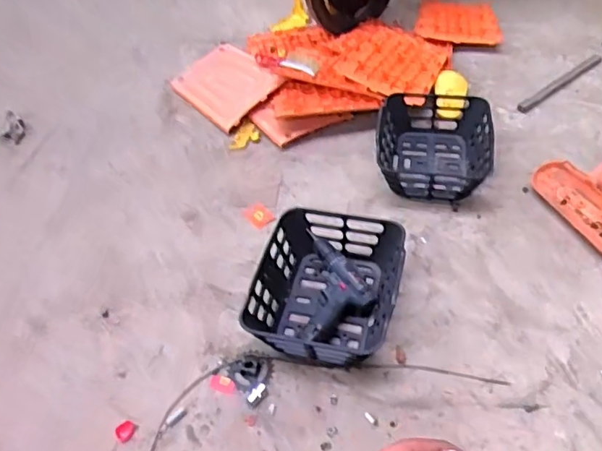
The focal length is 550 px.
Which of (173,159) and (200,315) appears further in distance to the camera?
(173,159)

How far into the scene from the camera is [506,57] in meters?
1.785

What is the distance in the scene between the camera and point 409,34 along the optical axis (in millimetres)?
1861

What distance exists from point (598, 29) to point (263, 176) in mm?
1424

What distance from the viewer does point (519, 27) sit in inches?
79.05

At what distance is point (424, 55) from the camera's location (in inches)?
68.19

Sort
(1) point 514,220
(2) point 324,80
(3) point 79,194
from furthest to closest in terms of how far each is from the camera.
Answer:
(2) point 324,80 → (3) point 79,194 → (1) point 514,220

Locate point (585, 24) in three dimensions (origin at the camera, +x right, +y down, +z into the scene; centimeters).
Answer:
(105.8, -74.6, 199.4)

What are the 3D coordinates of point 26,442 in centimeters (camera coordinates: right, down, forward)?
(-46.6, 36.9, 94.7)

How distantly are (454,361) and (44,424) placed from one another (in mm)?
747

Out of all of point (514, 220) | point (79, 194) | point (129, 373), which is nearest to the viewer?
point (129, 373)

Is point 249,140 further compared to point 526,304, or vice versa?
point 249,140

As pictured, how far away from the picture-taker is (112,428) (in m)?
0.965

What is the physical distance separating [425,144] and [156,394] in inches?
37.44

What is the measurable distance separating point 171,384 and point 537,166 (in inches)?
40.94

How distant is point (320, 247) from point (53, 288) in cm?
60.3

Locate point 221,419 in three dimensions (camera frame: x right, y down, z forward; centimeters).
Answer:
(-14.0, 34.4, 97.5)

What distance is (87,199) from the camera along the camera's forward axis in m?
1.442

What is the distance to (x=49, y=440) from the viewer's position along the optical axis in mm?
955

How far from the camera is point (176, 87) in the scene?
5.911 feet

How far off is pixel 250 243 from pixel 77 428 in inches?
20.85

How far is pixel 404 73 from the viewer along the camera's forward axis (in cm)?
161.0
